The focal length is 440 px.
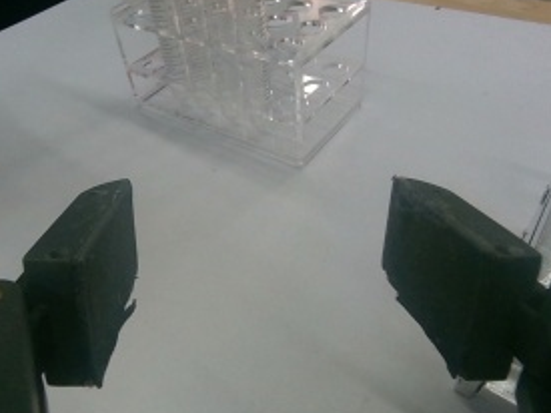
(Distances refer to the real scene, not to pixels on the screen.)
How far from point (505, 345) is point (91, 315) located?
2.79 inches

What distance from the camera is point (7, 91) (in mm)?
370

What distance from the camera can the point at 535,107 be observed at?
306 mm

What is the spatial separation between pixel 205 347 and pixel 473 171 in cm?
18.4

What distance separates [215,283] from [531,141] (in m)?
0.212

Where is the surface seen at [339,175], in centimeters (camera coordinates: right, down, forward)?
(3.8, -1.9, 27.0)

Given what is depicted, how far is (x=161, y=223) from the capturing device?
249 millimetres

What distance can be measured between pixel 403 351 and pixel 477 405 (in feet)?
0.106

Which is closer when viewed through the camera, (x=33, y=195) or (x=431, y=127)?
(x=33, y=195)

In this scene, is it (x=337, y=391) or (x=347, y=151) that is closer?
(x=337, y=391)

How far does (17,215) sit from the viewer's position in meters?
0.259

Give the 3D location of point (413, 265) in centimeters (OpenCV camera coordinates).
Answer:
(2.9, 1.2, 9.4)

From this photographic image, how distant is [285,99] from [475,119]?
134 millimetres

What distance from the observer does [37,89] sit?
36.9 cm

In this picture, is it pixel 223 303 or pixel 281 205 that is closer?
pixel 223 303

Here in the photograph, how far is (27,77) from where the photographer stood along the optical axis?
38.5 cm

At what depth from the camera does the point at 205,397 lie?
17.9 centimetres

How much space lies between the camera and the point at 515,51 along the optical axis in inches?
14.09

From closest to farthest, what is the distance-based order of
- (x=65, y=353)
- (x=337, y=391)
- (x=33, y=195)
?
(x=65, y=353)
(x=337, y=391)
(x=33, y=195)

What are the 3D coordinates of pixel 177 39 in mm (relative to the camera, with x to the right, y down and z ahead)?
(-62, -106, 272)

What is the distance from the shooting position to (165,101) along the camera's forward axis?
1.107 ft

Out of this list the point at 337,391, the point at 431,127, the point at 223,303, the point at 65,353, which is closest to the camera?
the point at 65,353
